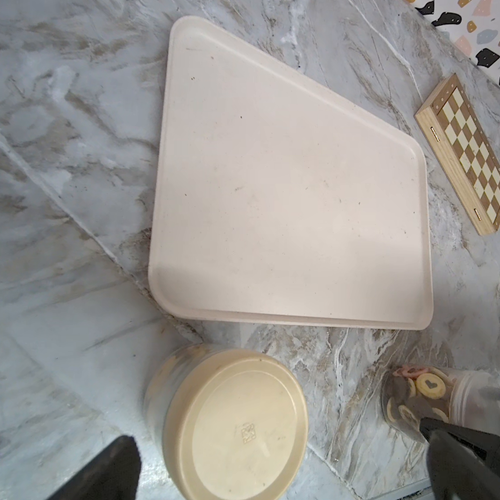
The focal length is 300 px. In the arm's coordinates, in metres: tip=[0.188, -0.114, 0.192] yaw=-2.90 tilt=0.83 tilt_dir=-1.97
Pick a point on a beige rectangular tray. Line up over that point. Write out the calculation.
Beige rectangular tray: pixel (278, 184)
Going straight down, the gripper lands at: (208, 404)
Offset right in the image ~ 0.105 m
Offset up in the image ~ 0.177 m
Image right, in the arm's axes = (cos(yaw), sin(yaw)) = (cos(-2.90), sin(-2.90)) = (-0.971, -0.239)
Image up, in the arm's axes = (-sin(yaw), cos(yaw)) = (0.239, -0.971)
Move = offset right * image right + offset up * image up = 0.105 * (-0.971, -0.239) + 0.177 * (0.239, -0.971) = (-0.060, -0.197) m
New position = tip + move = (0.188, -0.114) + (-0.060, -0.197) = (0.128, -0.311) m
Distance to move = sqrt((-0.060)**2 + (-0.197)**2) = 0.206 m
Lined up before moving (within 0.02 m)? 0.206 >= 0.02, so no
